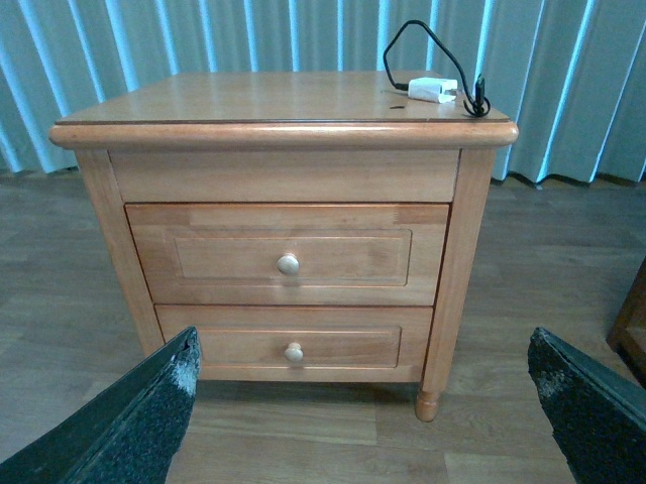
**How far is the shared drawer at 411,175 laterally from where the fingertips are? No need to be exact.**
9 centimetres to the right.

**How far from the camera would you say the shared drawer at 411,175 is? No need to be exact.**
43 centimetres.

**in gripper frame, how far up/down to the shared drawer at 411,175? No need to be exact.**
8 centimetres down.

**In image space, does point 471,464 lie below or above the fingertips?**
Below.

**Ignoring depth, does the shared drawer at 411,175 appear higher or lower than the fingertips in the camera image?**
Higher.

